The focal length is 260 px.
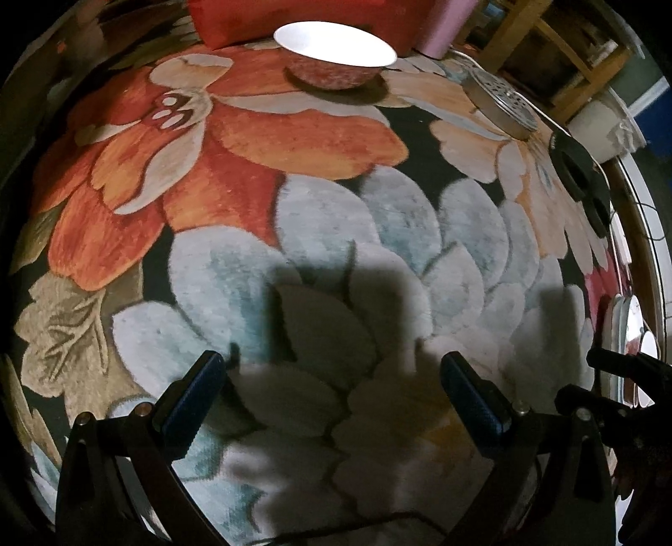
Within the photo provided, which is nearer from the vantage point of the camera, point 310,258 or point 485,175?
point 310,258

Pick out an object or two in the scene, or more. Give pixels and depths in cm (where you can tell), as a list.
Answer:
- bowl (334, 55)
- rug (378, 235): 17.0 cm

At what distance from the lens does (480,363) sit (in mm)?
164

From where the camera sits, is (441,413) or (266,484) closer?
(266,484)

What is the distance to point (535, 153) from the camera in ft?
0.918

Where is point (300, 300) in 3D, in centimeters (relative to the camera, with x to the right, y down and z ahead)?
(-1.9, 1.2, 14.8)

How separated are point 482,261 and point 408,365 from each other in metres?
0.107

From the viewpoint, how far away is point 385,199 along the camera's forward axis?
179 mm

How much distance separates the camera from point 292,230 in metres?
0.157

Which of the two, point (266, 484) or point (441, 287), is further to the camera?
point (441, 287)

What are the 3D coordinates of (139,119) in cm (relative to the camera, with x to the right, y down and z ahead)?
(-18.0, -14.8, 15.1)

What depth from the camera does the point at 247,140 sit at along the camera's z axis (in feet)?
0.548

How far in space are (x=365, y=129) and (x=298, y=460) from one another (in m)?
0.249

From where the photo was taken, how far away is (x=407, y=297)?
0.537 ft

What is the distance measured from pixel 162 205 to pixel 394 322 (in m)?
0.173

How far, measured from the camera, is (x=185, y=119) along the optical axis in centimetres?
16.0

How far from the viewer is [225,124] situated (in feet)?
0.547

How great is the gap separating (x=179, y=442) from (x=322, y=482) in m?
0.100
